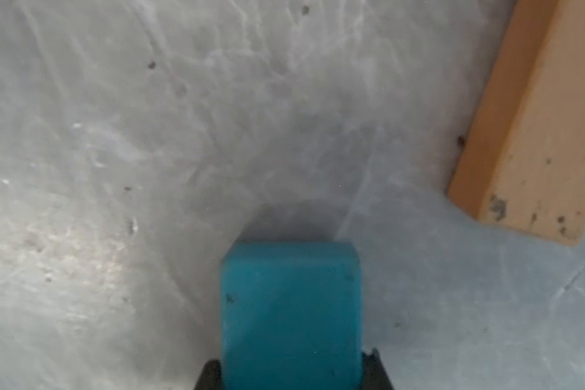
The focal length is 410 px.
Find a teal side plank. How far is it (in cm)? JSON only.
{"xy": [292, 299], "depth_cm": 8.6}
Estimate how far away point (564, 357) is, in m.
0.124
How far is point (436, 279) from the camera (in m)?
0.111
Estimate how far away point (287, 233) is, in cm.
10.1
